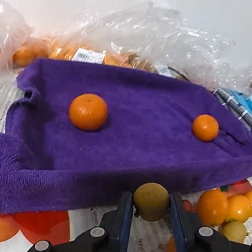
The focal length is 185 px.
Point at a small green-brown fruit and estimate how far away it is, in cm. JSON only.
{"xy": [150, 201], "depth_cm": 11.0}
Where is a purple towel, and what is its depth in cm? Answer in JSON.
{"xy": [142, 133], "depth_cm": 22.5}
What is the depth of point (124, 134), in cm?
21.1
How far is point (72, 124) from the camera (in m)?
0.19
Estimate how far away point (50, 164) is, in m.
0.14
